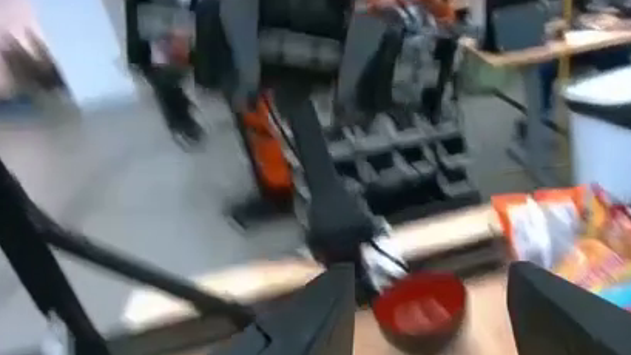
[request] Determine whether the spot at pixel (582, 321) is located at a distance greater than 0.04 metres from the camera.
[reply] Yes
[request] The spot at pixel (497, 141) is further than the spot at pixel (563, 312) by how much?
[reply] ~3.04 metres
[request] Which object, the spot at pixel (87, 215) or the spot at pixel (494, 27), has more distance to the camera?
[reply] The spot at pixel (87, 215)
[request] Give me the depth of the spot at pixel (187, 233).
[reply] ~2.92 metres
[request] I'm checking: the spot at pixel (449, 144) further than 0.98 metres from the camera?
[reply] Yes
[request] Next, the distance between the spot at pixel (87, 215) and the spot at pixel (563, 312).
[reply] ~3.82 metres
